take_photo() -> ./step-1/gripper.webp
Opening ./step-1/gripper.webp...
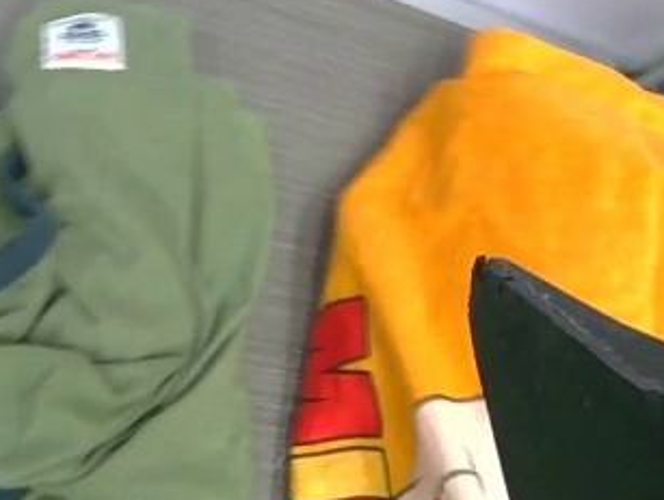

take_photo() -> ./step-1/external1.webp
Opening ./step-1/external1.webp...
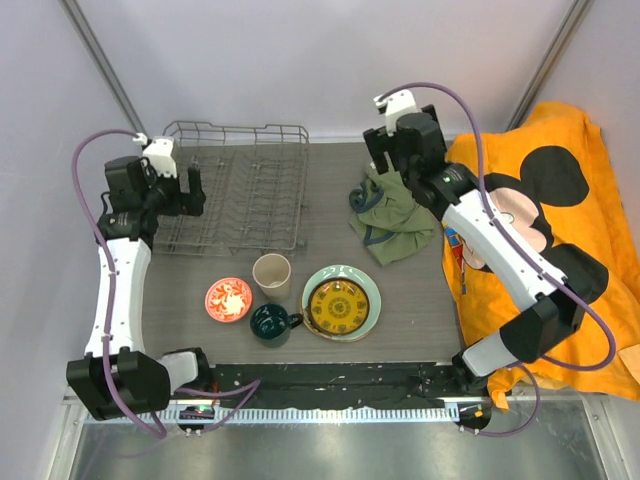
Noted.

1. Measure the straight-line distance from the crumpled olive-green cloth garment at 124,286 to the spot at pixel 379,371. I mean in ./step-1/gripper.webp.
13.9 cm
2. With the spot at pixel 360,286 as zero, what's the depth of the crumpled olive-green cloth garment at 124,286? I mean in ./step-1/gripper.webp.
-6.5 cm
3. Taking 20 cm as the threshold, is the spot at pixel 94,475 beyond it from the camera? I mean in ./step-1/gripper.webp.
Yes
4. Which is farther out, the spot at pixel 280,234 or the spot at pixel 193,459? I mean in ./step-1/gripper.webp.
The spot at pixel 280,234
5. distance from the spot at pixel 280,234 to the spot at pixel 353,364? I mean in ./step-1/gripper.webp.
9.8 cm
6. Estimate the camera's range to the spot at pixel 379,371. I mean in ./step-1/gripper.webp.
45.1 cm
